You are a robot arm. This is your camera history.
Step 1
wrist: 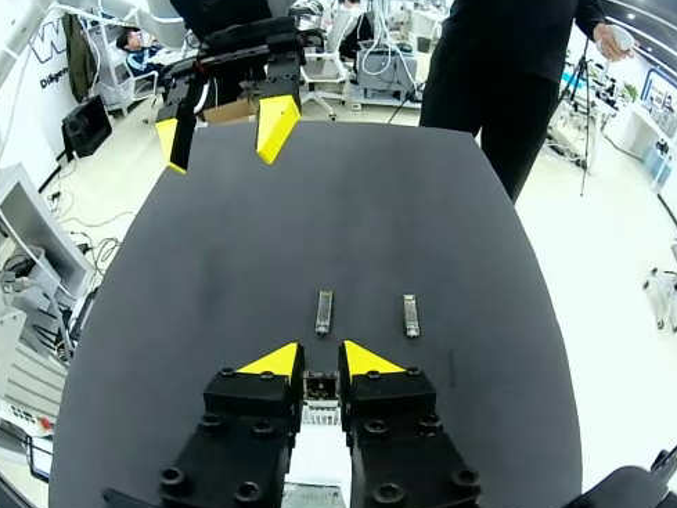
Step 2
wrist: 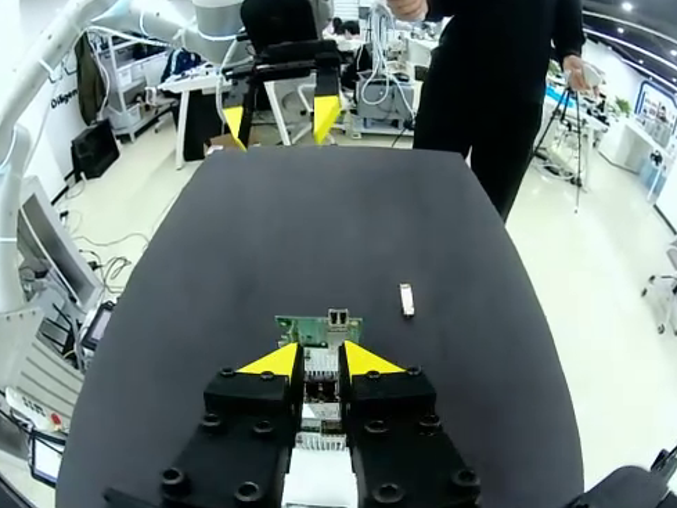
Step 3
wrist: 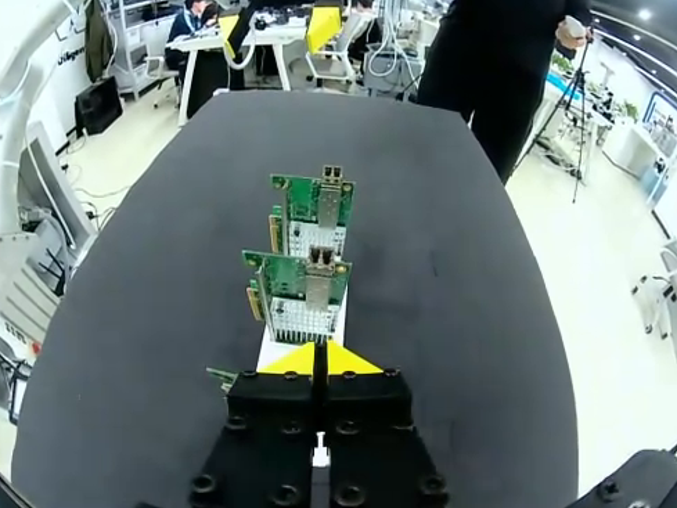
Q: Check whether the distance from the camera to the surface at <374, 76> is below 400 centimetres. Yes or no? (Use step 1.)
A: Yes
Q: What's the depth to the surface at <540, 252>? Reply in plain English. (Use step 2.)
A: Looks like 153.9 centimetres.
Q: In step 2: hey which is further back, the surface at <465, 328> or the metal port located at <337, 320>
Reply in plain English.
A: The surface at <465, 328>, I'd say.
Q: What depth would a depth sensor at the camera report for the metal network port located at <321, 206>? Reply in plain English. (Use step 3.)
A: The camera is 23.0 centimetres from the metal network port located at <321, 206>.
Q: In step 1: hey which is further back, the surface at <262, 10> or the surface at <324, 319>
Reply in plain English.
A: The surface at <324, 319>.
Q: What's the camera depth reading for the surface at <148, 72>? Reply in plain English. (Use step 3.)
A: It's about 214.4 centimetres away.
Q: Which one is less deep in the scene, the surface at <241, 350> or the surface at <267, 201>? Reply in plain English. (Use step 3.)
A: Going with the surface at <241, 350>.
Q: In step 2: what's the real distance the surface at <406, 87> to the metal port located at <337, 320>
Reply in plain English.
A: 245.6 centimetres
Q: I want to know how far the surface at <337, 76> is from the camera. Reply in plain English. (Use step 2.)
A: 22.6 centimetres.
